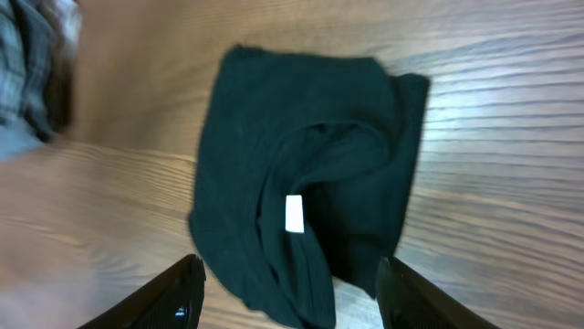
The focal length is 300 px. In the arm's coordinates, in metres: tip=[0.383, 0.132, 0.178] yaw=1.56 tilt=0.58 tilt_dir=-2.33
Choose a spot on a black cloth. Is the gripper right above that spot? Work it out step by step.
Black cloth: at (313, 126)
Where the gripper would land: (378, 195)
Offset right in the picture ≈ -0.051 m
Offset up in the picture ≈ 0.058 m
Picture right, in the arm's axes = (cos(yaw), sin(yaw)) = (cos(1.56), sin(1.56)) = (0.011, 1.000)
Picture up, in the arm's axes = (-sin(yaw), cos(yaw)) = (-1.000, 0.011)
Move = offset right * picture right + offset up * picture up = -0.051 * (0.011, 1.000) + 0.058 * (-1.000, 0.011) = (-0.059, -0.050) m
Goal = tip + move = (0.383, 0.132) + (-0.059, -0.050) = (0.324, 0.082) m
Distance to move = sqrt((-0.059)^2 + (-0.050)^2) = 0.077 m
Lined up (within 0.02 m)? 0.077 >= 0.02, so no
